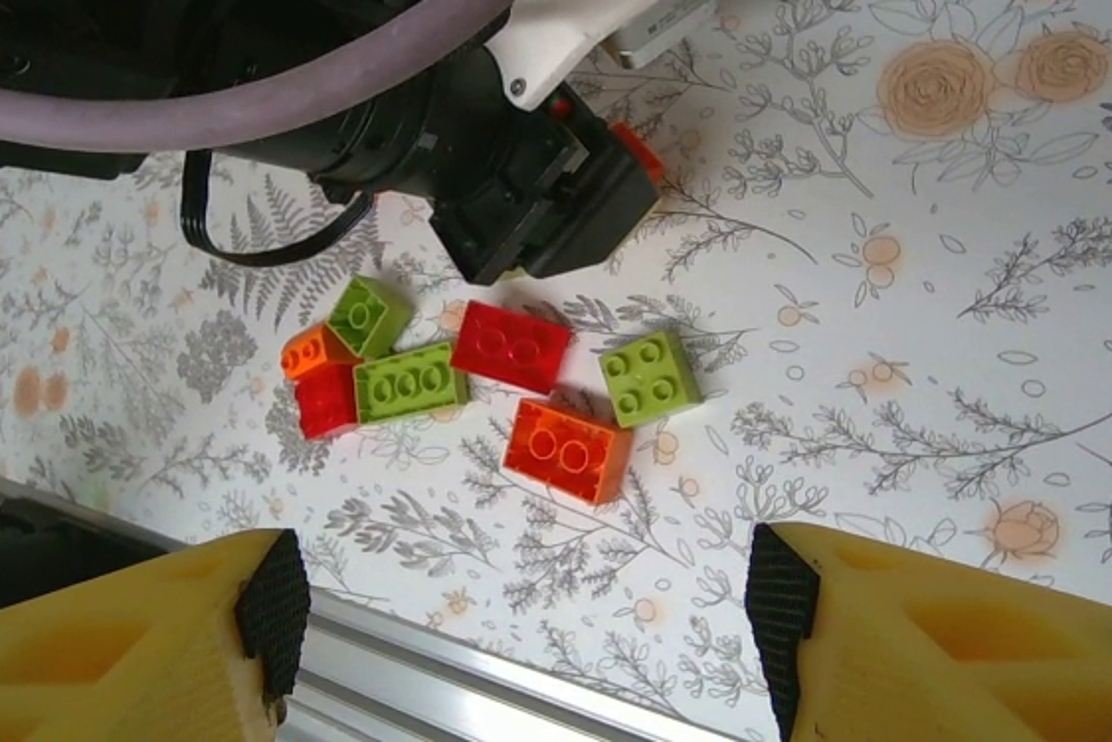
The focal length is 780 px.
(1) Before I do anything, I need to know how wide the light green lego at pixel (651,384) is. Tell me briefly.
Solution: About 3.5 centimetres, judging by the image.
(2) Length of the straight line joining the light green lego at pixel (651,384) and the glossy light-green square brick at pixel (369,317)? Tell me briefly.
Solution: Somewhere around 15.7 centimetres.
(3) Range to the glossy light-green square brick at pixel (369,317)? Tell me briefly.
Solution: Maybe 39.6 centimetres.
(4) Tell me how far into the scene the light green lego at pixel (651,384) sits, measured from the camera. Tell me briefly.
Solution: 31.2 centimetres, roughly.
